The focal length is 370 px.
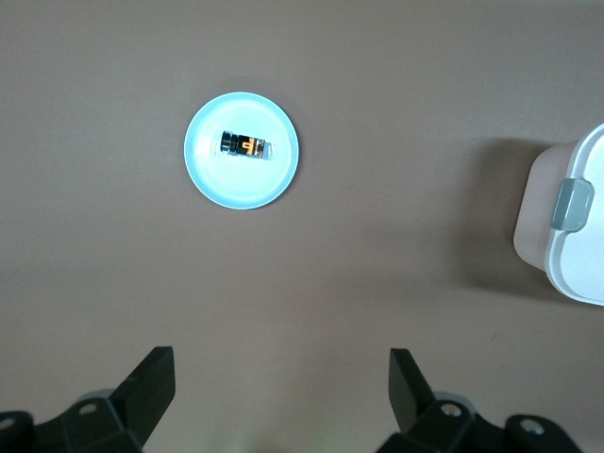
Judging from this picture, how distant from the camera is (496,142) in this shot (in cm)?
58.9

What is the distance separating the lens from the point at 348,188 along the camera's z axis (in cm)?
60.6

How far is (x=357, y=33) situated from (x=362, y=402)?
62.8cm

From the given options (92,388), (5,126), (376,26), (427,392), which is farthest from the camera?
(92,388)

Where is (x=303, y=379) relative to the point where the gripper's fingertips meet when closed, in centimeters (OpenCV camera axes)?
(0.8, 20.7, 49.3)

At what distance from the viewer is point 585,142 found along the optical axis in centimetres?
44.6

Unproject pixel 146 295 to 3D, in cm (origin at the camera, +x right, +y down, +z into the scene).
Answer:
(-27.9, 11.5, 64.2)

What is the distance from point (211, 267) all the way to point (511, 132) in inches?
21.37

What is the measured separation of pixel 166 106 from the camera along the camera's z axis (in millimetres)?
595

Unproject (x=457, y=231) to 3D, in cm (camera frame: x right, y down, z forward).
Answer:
(25.5, 0.2, 61.1)

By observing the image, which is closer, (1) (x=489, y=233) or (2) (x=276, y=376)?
(1) (x=489, y=233)

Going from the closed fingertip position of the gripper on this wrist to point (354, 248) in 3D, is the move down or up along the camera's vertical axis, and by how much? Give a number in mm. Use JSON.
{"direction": "up", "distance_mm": 32}

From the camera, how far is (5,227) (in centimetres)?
63.3

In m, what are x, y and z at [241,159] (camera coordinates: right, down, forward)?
(-0.104, -0.116, 0.599)

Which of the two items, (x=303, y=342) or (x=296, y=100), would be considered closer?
(x=296, y=100)

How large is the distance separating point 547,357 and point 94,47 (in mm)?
927

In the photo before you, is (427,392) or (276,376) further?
(276,376)

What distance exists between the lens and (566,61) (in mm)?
568

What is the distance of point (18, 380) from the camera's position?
673 millimetres

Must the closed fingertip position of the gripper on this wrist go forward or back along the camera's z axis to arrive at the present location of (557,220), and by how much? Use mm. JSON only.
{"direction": "forward", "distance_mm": 293}

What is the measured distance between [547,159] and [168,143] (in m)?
0.590

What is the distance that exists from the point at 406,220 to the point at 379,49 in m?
0.276

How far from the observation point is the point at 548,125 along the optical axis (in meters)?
0.582

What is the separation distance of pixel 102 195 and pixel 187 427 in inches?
17.72

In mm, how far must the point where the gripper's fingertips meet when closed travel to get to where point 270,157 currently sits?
471

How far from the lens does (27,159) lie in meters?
0.614

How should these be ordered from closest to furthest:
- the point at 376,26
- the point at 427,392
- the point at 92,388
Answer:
the point at 427,392, the point at 376,26, the point at 92,388
